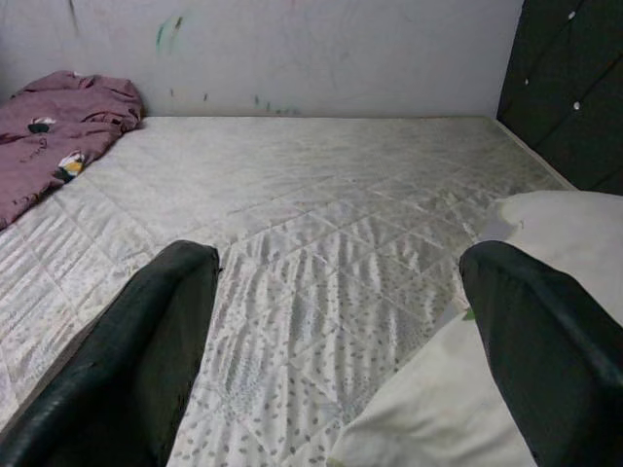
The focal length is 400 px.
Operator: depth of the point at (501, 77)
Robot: Roughly 1271 millimetres
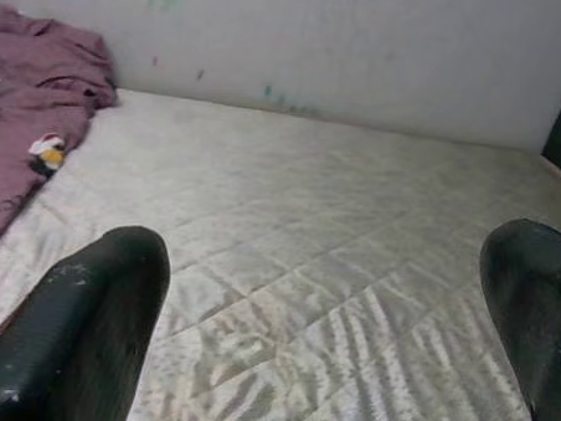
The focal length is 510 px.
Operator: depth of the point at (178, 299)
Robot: Roughly 669 millimetres
